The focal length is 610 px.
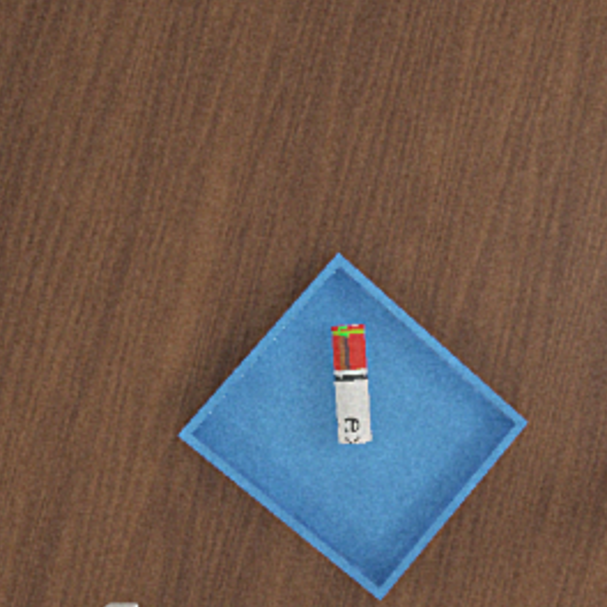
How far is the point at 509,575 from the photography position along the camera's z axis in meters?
0.344

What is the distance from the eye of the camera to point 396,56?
14.19 inches

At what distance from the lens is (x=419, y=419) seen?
1.134ft

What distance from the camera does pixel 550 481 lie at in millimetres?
348

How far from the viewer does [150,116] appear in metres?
0.356
